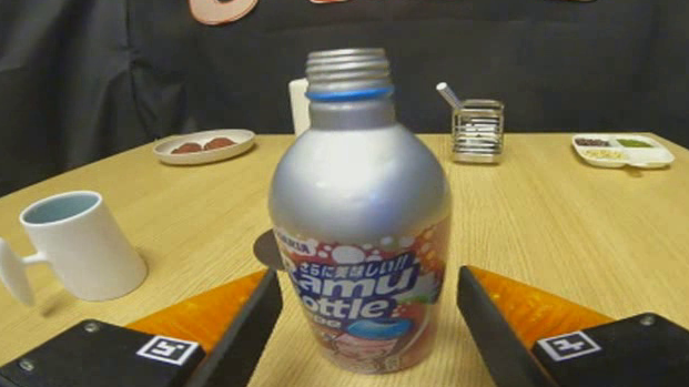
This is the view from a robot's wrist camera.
the bottle_width: 0.065 m
Distance (the small plate at (163, 145), the white cup at (79, 240)): 0.527 m
farther target (the small plate at (163, 145), the white cup at (79, 240)): the small plate
